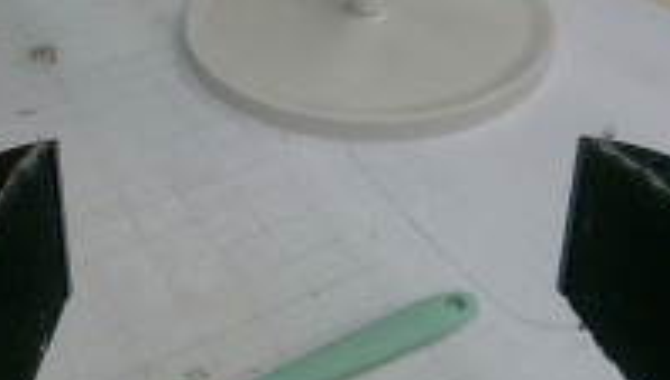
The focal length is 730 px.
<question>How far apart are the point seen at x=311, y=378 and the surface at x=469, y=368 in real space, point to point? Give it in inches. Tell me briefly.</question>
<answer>Around 2.2 in, point to point.</answer>
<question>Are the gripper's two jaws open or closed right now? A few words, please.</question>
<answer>Open, spread wide apart</answer>
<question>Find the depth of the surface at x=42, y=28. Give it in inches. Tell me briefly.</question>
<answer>The camera is 16.9 in from the surface at x=42, y=28.</answer>
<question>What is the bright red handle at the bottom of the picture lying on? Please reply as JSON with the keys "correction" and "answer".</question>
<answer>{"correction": "The handle is pale green, not bright red.", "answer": "A whitish surface with faint grid lines drawn on it"}</answer>
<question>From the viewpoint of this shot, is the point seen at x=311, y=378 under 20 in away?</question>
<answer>Yes.</answer>
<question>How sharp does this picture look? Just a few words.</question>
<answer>Soft and slightly blurry</answer>
